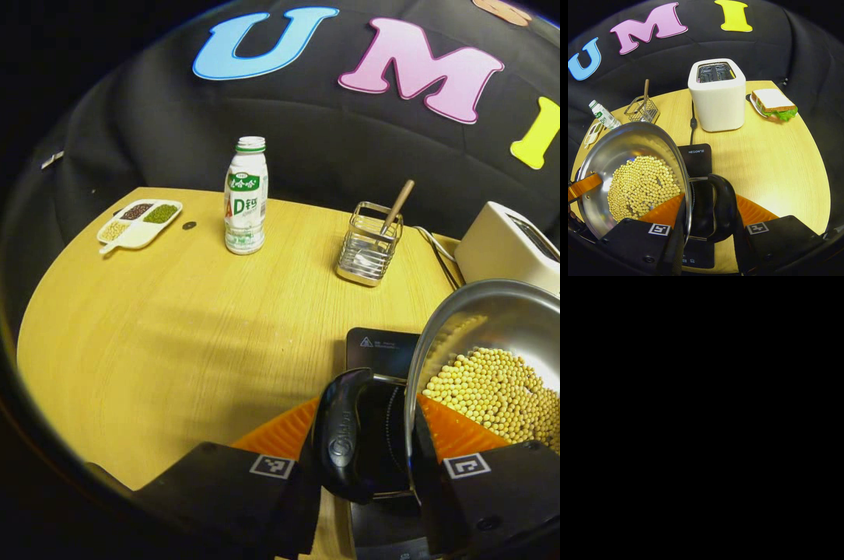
Q1. the depth at the steel pot at (531, 327) in centimetres? Use a full sentence.
A1. The depth at the steel pot at (531, 327) is 15 centimetres.

Q2. farther from camera: the black induction cooktop at (378, 350) or the drink bottle at (245, 199)? Use a full sentence.
A2. Checking the black induction cooktop at (378, 350) against the drink bottle at (245, 199), the farther from the camera turns out to be the drink bottle.

Q3. does the point at (451, 252) sit closer to the lens than the stick at (398, 204) does
A3. Nope

Q4. Say the depth of the wooden table at (182, 334). Measure in centimetres. Use a full sentence.
A4. The image puts the wooden table at (182, 334) at a depth of 28 centimetres.

Q5. Which one is more in the foreground, the point at (423, 148) or the point at (432, 305)? Use a full sentence.
A5. From the camera's viewpoint, the closer of the point at (423, 148) and the point at (432, 305) is the point at (432, 305).

Q6. Could you figure out which of the point at (490, 210) and the point at (340, 364) is farther away? Use a full sentence.
A6. Between the point at (340, 364) and the point at (490, 210), the one that lies farther from the camera is the point at (490, 210).

